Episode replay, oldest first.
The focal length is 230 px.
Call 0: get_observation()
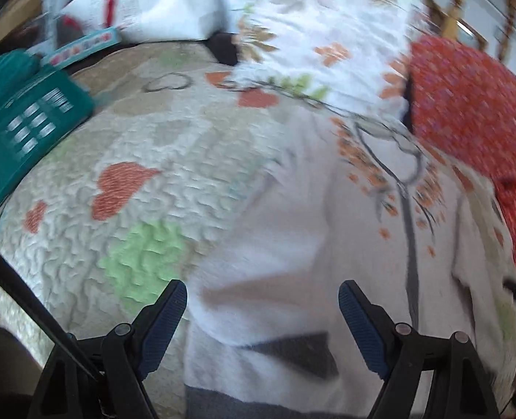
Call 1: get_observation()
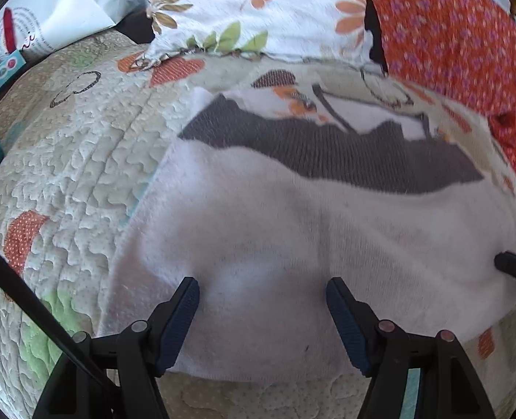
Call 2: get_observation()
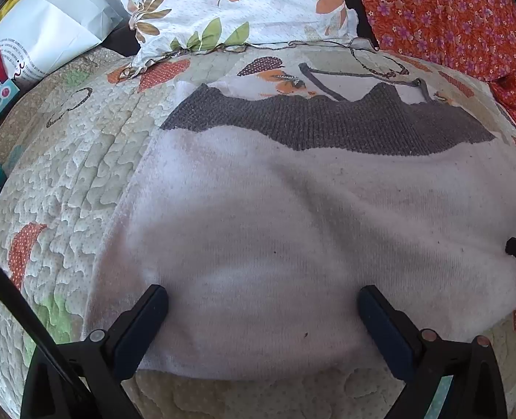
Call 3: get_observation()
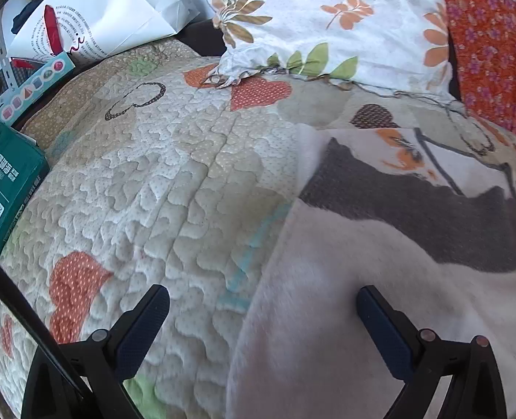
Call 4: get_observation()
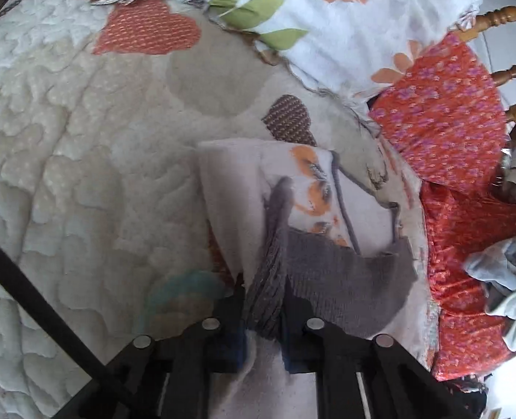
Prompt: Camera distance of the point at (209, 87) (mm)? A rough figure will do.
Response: 144 mm, roughly.

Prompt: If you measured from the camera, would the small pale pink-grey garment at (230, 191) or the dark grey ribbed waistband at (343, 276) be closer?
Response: The closer one is the small pale pink-grey garment.

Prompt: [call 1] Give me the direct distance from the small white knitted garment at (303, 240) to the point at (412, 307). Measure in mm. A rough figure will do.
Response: Best guess: 83 mm.

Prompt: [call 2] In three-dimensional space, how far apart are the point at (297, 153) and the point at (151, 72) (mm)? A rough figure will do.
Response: Looks like 313 mm.

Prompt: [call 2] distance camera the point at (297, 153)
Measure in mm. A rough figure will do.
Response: Depth: 137 mm.

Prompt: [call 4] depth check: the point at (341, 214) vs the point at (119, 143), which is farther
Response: Probably the point at (341, 214).

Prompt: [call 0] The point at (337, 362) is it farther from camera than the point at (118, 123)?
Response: No.

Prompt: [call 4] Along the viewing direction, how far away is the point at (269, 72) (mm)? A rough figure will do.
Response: Approximately 195 mm.

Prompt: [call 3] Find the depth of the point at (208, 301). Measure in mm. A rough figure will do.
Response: Around 130 mm.

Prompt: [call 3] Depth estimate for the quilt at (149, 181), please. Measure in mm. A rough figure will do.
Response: The depth is 184 mm.

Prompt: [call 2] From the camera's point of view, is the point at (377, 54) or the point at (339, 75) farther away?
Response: The more distant is the point at (377, 54).

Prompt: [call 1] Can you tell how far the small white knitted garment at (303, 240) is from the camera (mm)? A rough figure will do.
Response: It's 127 mm away.

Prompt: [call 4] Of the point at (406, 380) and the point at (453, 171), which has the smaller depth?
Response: The nearer one is the point at (406, 380).

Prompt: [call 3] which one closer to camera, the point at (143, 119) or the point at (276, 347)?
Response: Closer: the point at (276, 347)

